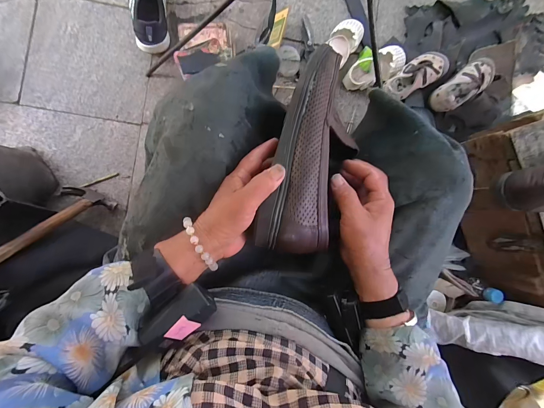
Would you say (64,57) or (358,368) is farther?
(64,57)

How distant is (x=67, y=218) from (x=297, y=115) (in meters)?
0.581

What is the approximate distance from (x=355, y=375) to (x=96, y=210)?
0.670m

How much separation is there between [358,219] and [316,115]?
0.409 ft

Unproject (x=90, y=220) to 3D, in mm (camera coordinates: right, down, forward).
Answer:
(-442, 40, 677)

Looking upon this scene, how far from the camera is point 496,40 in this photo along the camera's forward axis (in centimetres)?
75.0

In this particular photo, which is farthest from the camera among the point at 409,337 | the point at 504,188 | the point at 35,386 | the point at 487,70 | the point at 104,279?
the point at 487,70

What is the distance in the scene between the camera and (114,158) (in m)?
0.729

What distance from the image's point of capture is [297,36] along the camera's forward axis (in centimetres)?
76.4

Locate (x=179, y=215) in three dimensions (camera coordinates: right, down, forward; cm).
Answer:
(-10.3, 1.3, 30.6)

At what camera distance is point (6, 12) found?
690 mm

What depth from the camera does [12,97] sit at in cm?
70.0

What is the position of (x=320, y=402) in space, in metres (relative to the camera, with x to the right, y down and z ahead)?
(0.039, 0.160, 0.224)

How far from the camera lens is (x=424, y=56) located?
73.1 cm

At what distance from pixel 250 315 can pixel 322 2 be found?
847 mm

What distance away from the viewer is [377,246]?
30.0cm

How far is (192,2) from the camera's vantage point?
740 mm

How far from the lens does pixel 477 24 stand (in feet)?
2.483

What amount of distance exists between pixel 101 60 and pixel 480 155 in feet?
3.135

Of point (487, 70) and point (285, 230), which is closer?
point (285, 230)

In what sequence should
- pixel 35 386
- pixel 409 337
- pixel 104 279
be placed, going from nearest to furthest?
1. pixel 35 386
2. pixel 104 279
3. pixel 409 337

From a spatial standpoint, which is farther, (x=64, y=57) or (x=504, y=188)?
(x=64, y=57)

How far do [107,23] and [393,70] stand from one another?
0.760 metres
